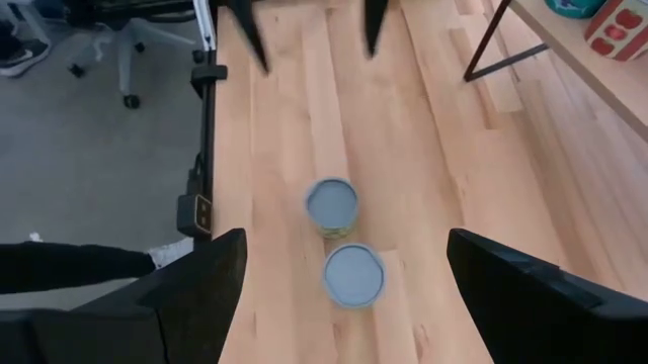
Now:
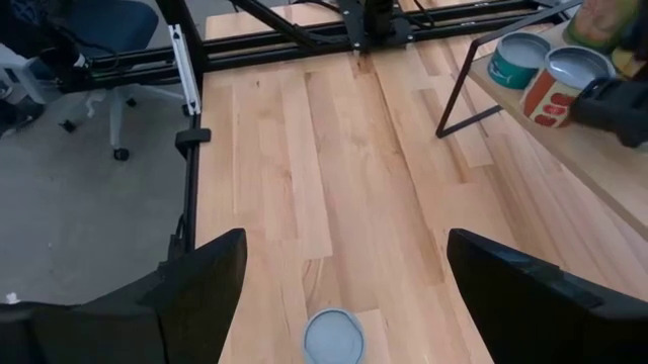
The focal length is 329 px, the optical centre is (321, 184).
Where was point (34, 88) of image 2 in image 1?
[40, 26]
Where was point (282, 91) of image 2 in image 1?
[302, 28]
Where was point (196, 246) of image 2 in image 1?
[215, 183]
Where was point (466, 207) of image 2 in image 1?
[491, 154]
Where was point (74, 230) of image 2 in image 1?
[89, 175]
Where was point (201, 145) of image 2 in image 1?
[218, 82]
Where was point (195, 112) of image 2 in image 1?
[211, 48]
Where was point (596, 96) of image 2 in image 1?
out of view
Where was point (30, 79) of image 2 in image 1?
[35, 16]
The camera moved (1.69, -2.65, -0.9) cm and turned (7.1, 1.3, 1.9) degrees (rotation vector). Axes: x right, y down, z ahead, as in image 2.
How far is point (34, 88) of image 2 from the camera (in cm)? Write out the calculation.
Match in image 1: (40, 26)
Lens distortion: small
Without the rotation = (40, 26) rotated by (-7.1, -1.3, -1.9) degrees = (37, 80)
Shift in y = 80 - 88 = -8 px, too small to triangulate
Depth ≈ 127.5 cm
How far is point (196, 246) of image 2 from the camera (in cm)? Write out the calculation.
Match in image 1: (215, 183)
Lens distortion: small
Without the rotation = (215, 183) rotated by (-7.1, -1.3, -1.9) degrees = (207, 228)
Shift in y = 228 - 246 = -18 px
Pixels from centre = 228 - 184 = 44 px
Depth = (focal length · move down - pixels from centre · move ahead) / shift = (329 · (-2.65) - 44 · (-0.9)) / (-18) = (-871.85 - (-39.6)) / (-18) = -832.25 / (-18) = 46.2 cm
